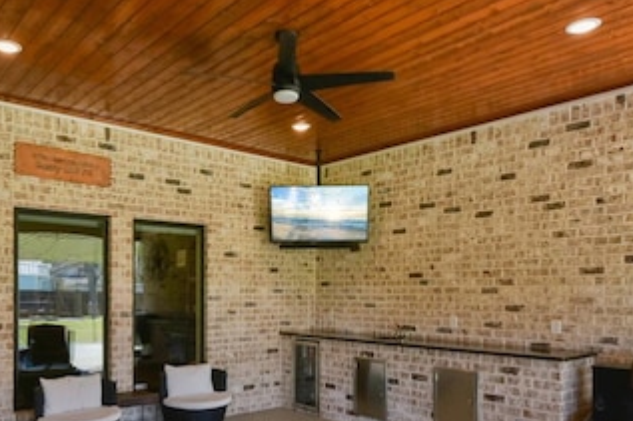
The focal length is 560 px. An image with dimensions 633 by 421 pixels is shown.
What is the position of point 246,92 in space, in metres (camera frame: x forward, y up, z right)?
(5.18, 1.02, -0.65)

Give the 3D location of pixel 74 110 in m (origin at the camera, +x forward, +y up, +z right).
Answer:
(5.60, 0.98, -2.45)

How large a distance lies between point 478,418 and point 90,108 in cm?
483

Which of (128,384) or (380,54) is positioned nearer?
(380,54)

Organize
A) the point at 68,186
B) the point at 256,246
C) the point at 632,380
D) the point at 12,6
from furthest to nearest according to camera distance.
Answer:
the point at 256,246 → the point at 68,186 → the point at 632,380 → the point at 12,6

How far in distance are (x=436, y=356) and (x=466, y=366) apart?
340 millimetres

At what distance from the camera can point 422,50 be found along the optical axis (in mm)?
4440

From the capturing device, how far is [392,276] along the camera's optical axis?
6.83 meters

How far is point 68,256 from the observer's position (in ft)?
18.4

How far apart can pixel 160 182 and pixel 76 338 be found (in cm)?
196

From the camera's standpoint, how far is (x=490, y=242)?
5.98 meters

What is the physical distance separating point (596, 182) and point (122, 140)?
4663 mm

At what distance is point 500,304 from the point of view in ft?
19.1

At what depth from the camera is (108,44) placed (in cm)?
414

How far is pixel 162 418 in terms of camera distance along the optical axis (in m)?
5.87

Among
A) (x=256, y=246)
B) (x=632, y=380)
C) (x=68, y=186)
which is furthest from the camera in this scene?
(x=256, y=246)

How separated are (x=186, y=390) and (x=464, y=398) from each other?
9.41 ft

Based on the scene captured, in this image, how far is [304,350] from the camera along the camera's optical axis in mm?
7082

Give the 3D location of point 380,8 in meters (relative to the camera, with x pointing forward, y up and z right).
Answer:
(3.77, 1.23, 0.37)

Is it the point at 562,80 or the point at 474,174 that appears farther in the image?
the point at 474,174

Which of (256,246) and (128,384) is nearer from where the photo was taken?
(128,384)

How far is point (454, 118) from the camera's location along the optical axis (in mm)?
6155

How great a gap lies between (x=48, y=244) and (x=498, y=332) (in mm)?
4678
